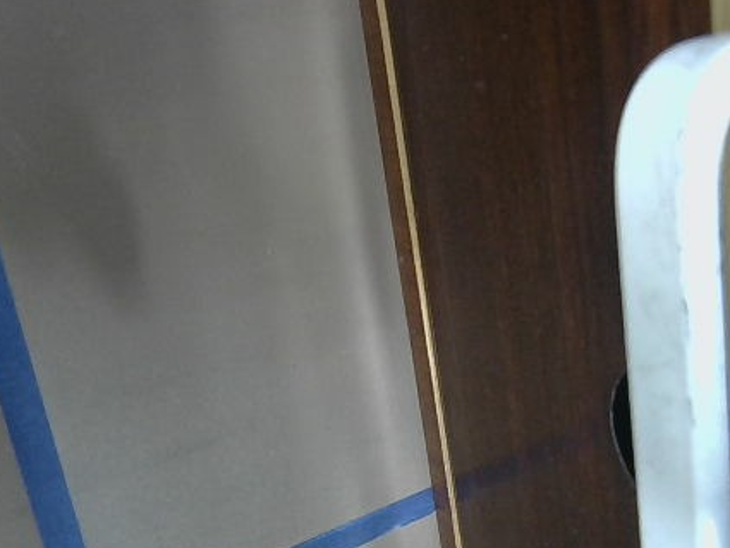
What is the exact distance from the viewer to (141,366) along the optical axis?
0.232m

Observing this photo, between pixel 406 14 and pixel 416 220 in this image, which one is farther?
pixel 416 220

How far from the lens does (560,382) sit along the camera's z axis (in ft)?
0.665

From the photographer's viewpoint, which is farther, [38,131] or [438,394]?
[438,394]

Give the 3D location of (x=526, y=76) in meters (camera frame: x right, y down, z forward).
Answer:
(0.038, -0.046, 0.186)

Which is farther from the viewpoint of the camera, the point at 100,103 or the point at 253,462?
the point at 253,462

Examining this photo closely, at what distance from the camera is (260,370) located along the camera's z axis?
24.9 centimetres

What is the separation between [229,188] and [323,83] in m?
0.044

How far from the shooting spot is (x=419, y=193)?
242mm

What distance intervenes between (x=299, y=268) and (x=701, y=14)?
0.477 ft

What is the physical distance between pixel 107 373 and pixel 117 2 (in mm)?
101

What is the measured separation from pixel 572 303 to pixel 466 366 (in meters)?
0.059

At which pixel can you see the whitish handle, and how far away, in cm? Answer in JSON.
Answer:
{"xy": [682, 383], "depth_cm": 11.1}

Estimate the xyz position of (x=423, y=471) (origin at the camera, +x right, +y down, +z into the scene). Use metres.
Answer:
(0.021, 0.070, 0.282)

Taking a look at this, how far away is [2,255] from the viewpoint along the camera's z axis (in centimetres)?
21.2

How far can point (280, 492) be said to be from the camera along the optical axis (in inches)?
10.13

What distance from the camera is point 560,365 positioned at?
20.1 centimetres

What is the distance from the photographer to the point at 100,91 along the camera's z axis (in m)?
0.218
